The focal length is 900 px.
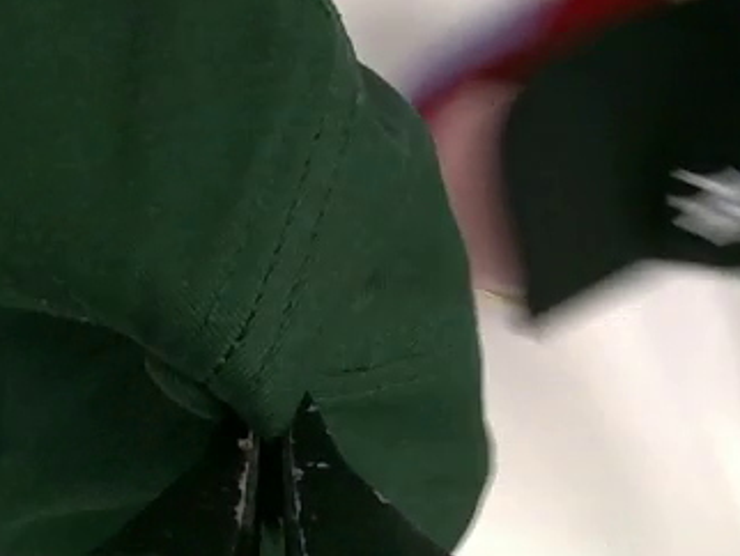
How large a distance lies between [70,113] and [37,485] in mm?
60

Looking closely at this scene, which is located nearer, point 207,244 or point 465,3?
point 207,244

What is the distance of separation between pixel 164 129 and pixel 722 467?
0.640 metres

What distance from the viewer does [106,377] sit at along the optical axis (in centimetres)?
13.1

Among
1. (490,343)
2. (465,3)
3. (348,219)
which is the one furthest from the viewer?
(465,3)

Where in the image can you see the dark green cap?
(88, 152)

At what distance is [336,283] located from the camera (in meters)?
0.129

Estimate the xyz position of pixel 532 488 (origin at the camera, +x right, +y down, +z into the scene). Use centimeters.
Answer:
(10.1, 13.3, 58.0)

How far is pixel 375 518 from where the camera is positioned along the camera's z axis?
9.0 cm

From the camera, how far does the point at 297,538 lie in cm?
8.4

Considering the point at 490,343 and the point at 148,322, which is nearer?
the point at 148,322

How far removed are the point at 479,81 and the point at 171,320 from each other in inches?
15.44

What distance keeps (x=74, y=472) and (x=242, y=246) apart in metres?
0.048

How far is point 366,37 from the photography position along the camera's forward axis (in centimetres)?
62.8

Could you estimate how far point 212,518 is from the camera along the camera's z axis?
0.289ft

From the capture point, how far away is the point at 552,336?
625 mm

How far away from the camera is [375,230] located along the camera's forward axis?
0.138 meters

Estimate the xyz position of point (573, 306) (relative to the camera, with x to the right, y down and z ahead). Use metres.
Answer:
(0.098, 0.013, 0.451)
